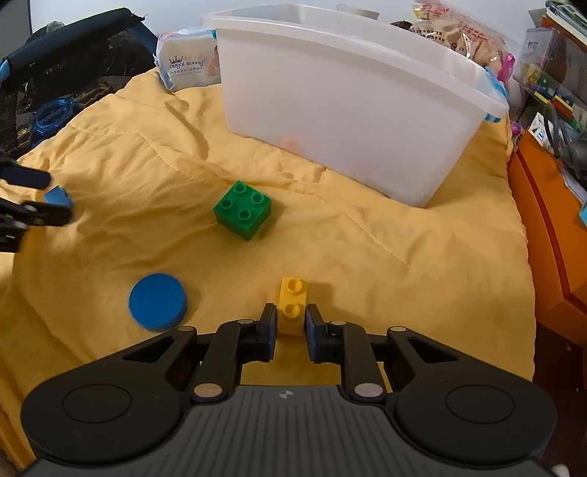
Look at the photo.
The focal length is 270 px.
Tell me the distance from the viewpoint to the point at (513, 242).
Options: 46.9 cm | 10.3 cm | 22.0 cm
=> 22.0 cm
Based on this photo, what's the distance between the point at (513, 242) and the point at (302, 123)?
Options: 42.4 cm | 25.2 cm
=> 25.2 cm
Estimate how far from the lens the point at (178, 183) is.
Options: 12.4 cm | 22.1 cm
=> 22.1 cm
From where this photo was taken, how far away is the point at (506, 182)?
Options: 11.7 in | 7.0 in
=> 11.7 in
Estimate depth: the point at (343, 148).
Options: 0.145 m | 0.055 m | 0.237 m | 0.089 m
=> 0.237 m
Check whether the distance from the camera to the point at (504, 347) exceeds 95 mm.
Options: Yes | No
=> Yes
